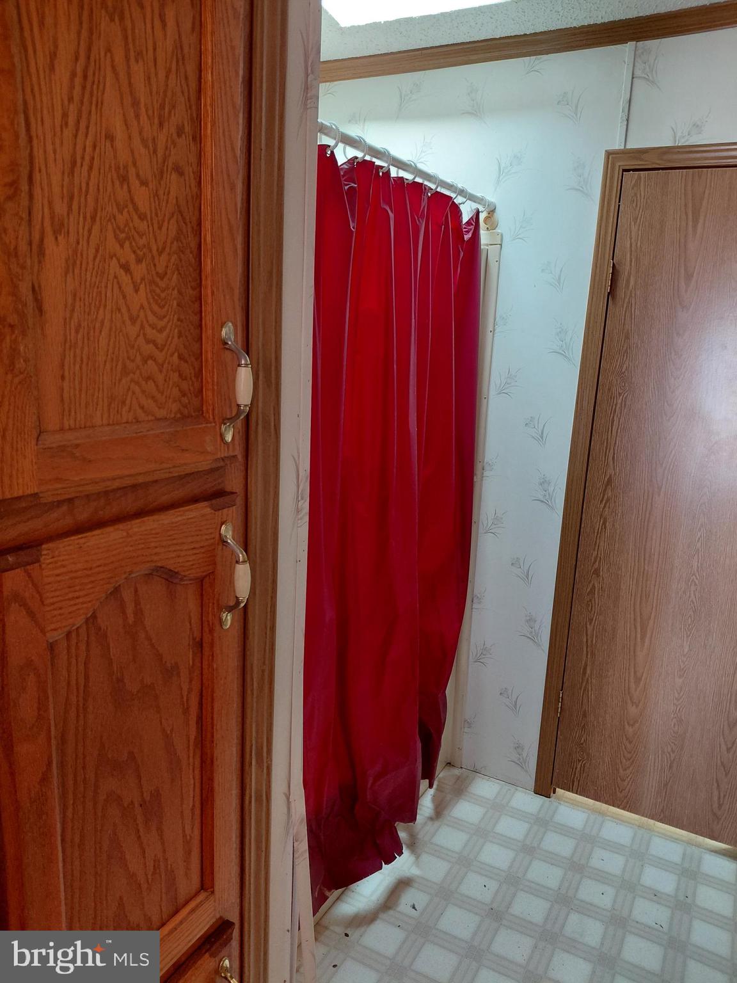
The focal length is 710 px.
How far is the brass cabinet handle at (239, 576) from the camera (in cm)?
75.7
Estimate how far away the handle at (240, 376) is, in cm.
71.8
